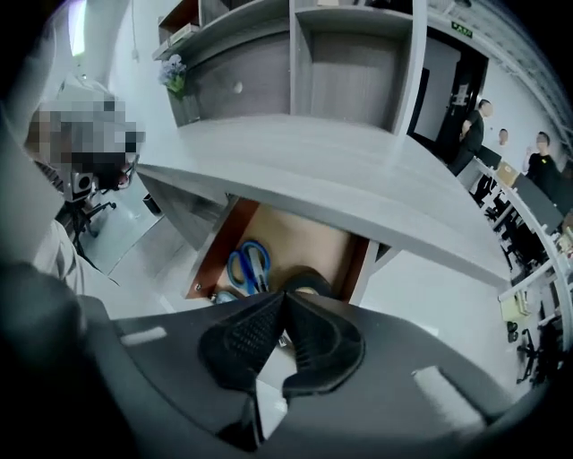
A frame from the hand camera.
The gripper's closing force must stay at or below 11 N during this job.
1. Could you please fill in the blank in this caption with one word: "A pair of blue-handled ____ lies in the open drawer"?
Scissors
2. What is the depth value of the black tape roll seen at (310, 279), in centimeters? Round it.
Around 16 cm.
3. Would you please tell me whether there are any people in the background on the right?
Yes, there are people there.
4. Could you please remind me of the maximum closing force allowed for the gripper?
The maximum closing force allowed is 11 N.
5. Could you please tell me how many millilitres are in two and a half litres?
2,500 millilitres
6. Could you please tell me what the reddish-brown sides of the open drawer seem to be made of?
They seem to be made of wood.
7. Estimate depth: the open drawer seen at (310, 235). [centimeters] Round it.
Its depth is about 20 cm.
